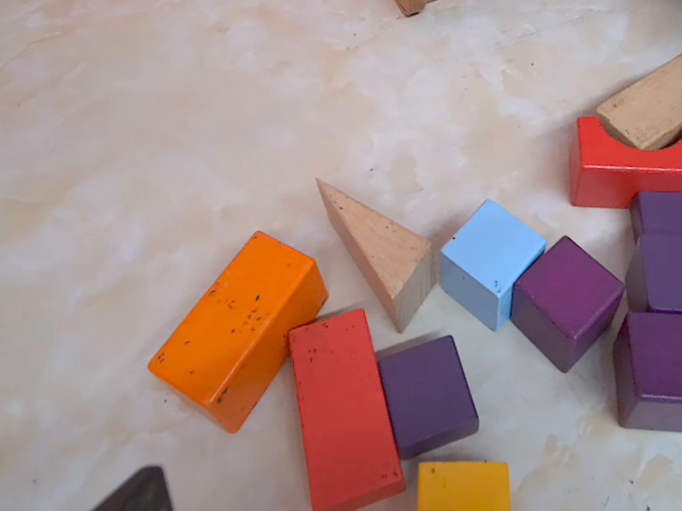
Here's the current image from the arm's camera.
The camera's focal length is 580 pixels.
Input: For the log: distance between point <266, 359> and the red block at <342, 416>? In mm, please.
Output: Approximately 36 millimeters.
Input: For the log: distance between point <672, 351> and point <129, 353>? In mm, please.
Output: Approximately 206 millimeters.
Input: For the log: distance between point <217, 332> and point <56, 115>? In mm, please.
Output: Approximately 190 millimeters.
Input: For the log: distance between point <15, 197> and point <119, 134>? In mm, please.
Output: Approximately 53 millimeters.
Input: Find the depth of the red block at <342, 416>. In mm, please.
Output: Maybe 211 millimeters.
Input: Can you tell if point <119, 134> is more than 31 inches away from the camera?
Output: no
